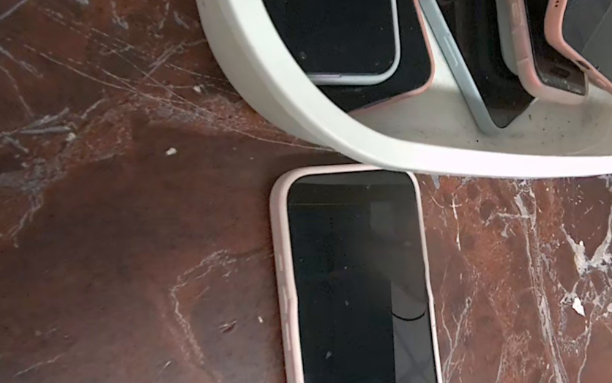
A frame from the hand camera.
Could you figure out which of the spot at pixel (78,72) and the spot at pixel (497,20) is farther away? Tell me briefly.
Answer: It's the spot at pixel (497,20).
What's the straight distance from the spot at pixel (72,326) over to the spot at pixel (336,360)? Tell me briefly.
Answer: They're about 9 centimeters apart.
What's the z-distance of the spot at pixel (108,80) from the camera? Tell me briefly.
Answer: It's 20 centimeters away.
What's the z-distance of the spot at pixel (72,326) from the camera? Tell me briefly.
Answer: Roughly 19 centimeters from the viewpoint.
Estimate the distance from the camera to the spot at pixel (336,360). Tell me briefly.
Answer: 21 centimeters.
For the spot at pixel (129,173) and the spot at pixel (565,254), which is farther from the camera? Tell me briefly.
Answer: The spot at pixel (565,254) is more distant.
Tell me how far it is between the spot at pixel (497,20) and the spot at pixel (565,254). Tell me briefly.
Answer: Best guess: 16 centimeters.
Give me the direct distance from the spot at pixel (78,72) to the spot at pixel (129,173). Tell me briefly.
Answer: Close to 4 centimeters.
